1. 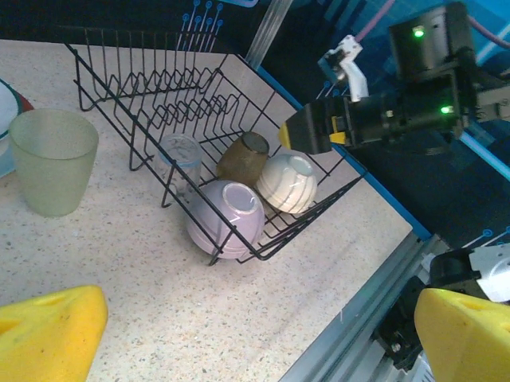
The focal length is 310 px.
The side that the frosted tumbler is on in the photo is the left.
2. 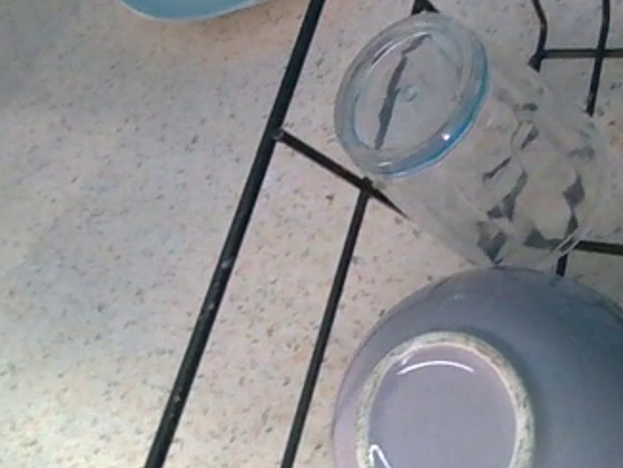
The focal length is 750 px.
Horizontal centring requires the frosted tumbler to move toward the left.
